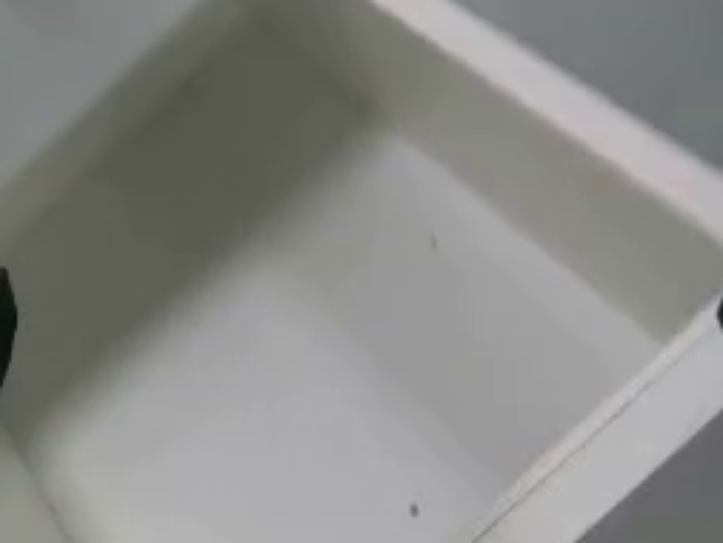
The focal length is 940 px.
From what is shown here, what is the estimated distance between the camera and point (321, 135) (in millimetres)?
611

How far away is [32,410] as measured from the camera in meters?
0.586

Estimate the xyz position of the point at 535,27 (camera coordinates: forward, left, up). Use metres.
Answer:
(0.506, -0.090, 0.126)

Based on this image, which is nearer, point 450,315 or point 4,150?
point 4,150

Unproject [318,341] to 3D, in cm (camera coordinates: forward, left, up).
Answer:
(54.5, 2.5, -4.2)

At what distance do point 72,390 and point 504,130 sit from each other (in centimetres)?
33.6

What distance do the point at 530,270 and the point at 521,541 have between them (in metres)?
0.271

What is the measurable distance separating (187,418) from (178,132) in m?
0.204

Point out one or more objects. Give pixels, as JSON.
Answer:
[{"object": "open drawer", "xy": [652, 490]}]

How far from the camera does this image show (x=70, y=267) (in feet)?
2.062

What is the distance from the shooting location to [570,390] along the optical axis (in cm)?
47.0

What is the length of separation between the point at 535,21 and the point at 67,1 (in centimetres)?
24.9

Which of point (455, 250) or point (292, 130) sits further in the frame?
point (292, 130)

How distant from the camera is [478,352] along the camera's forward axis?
19.76 inches

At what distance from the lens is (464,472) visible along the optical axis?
468mm

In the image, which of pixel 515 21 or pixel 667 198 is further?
pixel 515 21

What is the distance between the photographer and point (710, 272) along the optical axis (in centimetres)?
33.4

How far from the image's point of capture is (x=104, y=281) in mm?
621
